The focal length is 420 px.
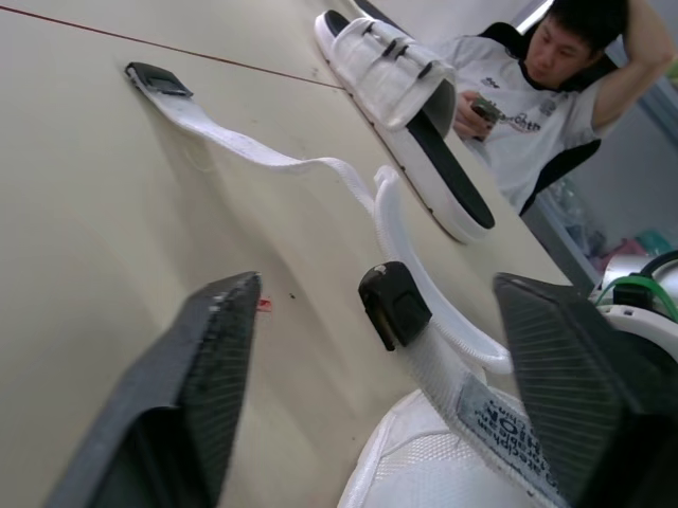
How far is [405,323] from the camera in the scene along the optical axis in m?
0.12

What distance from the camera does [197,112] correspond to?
0.598ft

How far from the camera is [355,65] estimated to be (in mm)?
374

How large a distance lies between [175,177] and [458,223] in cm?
25.0

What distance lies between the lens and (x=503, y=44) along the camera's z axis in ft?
3.68

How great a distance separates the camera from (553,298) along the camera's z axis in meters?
0.08

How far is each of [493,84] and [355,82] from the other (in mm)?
837

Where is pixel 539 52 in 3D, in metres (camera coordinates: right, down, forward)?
(0.491, -0.495, 1.009)

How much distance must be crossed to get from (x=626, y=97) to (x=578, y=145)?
149 millimetres

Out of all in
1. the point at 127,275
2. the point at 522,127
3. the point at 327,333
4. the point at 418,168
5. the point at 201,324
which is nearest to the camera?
the point at 201,324

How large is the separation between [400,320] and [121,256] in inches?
3.26

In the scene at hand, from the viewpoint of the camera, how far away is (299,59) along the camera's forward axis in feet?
1.11

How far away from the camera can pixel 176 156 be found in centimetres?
16.2

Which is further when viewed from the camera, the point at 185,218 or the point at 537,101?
the point at 537,101

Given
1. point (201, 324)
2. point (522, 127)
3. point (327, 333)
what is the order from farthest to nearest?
1. point (522, 127)
2. point (327, 333)
3. point (201, 324)

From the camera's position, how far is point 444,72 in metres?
0.35

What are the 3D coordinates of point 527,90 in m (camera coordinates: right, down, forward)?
(0.481, -0.419, 1.057)

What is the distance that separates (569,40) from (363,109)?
84.8 cm

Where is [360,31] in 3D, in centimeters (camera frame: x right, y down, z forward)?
(2.0, -20.2, 37.5)

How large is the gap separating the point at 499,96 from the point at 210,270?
43.09 inches

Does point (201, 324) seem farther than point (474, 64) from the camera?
No

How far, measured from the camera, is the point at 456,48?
1.09 metres

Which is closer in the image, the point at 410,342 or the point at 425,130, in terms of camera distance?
the point at 410,342
